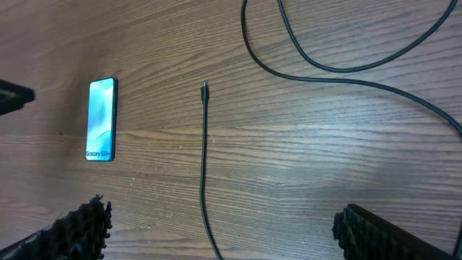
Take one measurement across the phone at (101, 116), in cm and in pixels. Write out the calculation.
Actual size ≈ 15.7 cm
Endpoints: (99, 160), (103, 78)
Size in the image = √((103 − 99)² + (160 − 78)²) = 82 px
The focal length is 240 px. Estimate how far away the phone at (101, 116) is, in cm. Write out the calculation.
Distance from the camera = focal length × actual size ÷ size in the image = 240 × 15.7 ÷ 82 = 46.0 cm
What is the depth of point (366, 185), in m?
0.257
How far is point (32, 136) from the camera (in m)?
0.568
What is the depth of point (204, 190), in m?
0.345
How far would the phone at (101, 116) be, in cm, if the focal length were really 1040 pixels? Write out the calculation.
Distance from the camera = focal length × actual size ÷ size in the image = 1040 × 15.7 ÷ 82 = 199.1 cm
